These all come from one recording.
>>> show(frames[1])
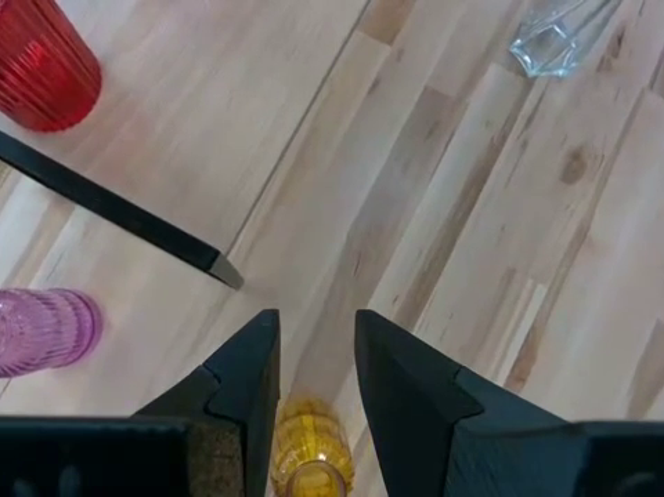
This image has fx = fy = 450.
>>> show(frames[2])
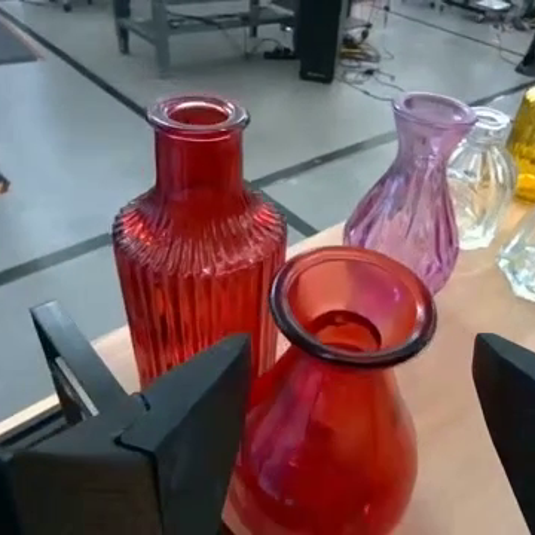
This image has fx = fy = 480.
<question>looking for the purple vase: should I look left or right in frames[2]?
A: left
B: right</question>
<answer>B</answer>
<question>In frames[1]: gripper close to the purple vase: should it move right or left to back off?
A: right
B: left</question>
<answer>A</answer>
